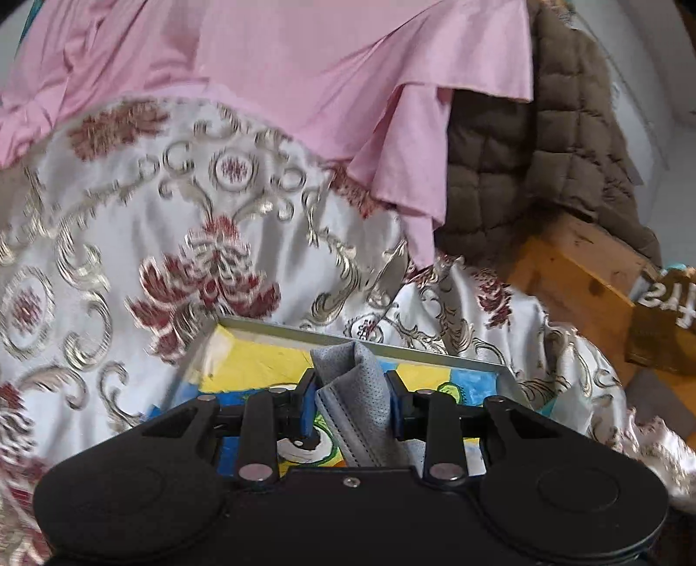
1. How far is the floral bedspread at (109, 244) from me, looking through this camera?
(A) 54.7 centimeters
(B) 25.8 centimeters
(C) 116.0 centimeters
B
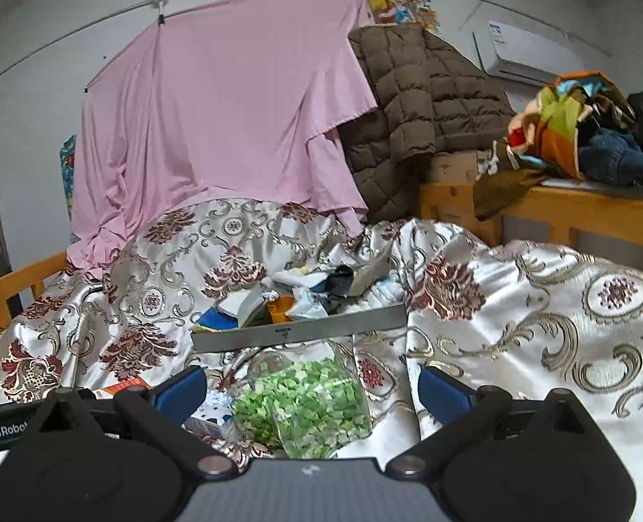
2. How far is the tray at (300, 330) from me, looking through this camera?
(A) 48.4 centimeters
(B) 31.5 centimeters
A
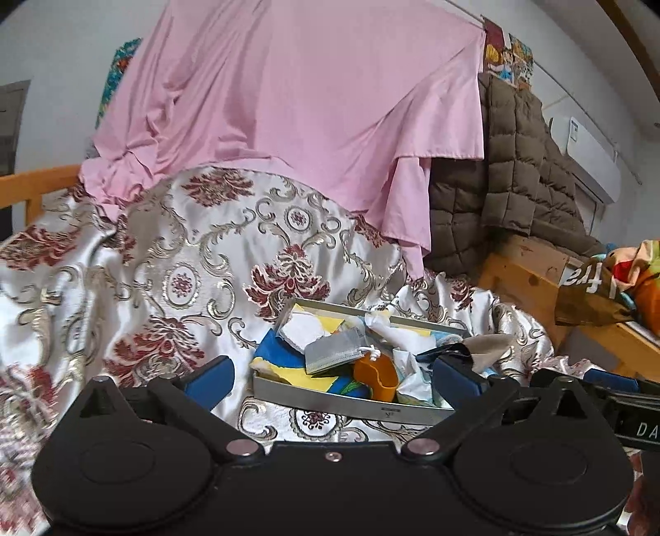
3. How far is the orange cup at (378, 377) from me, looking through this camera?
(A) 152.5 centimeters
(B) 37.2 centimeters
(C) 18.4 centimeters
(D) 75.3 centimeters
B
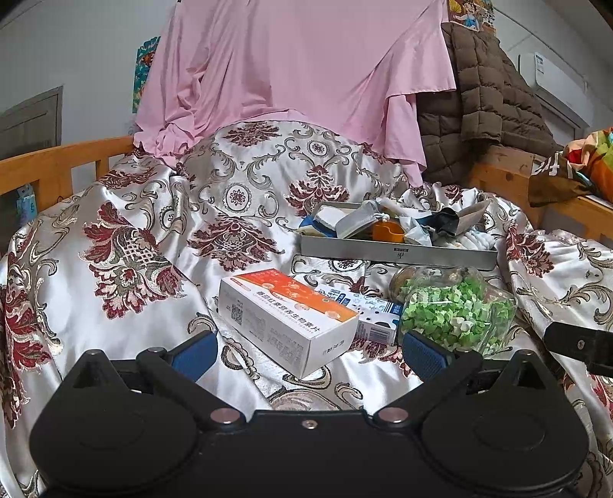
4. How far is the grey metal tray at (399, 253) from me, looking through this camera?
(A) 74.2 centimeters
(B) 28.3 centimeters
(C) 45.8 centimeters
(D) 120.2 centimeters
C
